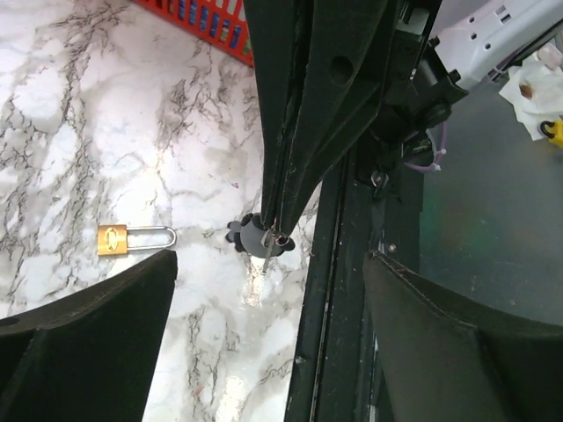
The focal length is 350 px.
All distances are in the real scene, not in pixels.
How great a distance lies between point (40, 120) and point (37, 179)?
0.068m

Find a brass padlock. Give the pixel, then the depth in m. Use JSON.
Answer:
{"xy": [119, 238], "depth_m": 0.334}

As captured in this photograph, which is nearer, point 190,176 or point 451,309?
point 451,309

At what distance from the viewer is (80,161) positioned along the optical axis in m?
0.355

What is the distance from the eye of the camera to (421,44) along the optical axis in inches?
5.03

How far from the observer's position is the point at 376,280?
13.1cm

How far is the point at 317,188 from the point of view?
1.480 ft

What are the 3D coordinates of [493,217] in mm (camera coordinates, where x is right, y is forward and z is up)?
(338, 552, -4)

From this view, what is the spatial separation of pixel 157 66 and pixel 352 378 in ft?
1.437

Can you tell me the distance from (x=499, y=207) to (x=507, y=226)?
32 mm

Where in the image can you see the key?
[269, 252]

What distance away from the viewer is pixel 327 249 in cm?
42.7

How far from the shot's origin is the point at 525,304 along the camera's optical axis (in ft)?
1.687

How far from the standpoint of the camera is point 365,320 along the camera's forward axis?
411 mm

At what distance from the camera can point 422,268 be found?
466 mm

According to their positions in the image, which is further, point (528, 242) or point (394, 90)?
point (528, 242)

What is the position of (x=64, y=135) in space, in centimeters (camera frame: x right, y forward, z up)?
(-23.0, 35.7, 8.3)

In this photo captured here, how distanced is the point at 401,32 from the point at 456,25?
1.043 ft

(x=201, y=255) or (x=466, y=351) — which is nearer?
(x=466, y=351)
